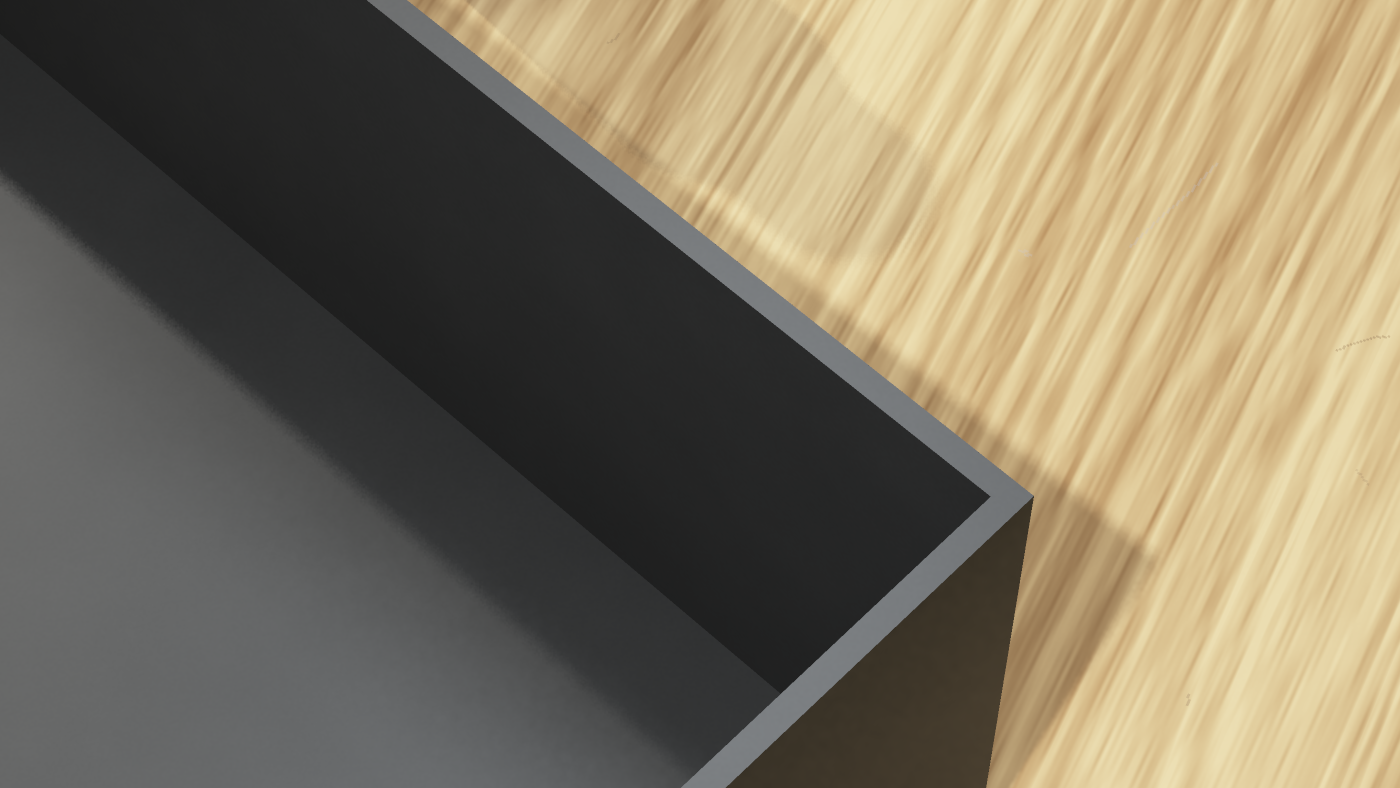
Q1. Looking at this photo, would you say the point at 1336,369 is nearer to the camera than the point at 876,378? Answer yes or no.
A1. no

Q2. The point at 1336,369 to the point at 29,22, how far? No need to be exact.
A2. approximately 27 centimetres

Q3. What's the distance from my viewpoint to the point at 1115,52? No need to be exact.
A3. approximately 75 centimetres

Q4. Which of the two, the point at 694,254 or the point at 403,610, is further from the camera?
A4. the point at 403,610

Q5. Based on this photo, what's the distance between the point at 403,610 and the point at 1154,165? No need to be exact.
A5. approximately 18 centimetres

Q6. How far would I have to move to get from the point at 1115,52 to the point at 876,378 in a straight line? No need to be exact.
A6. approximately 20 centimetres

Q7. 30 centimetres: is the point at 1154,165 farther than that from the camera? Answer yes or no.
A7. yes

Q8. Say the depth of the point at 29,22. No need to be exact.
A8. approximately 73 centimetres

